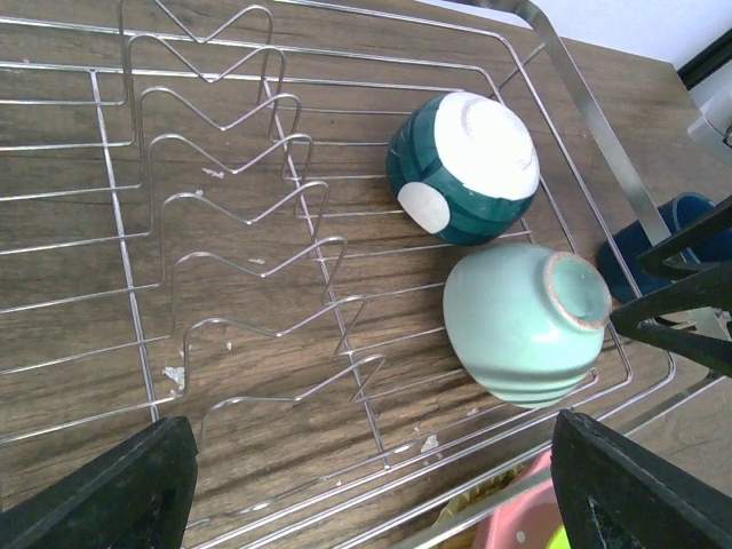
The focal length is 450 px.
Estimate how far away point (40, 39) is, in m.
0.29
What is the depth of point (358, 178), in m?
0.36
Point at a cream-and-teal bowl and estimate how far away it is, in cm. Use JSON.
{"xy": [461, 157], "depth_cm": 29.3}
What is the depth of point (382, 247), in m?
0.34
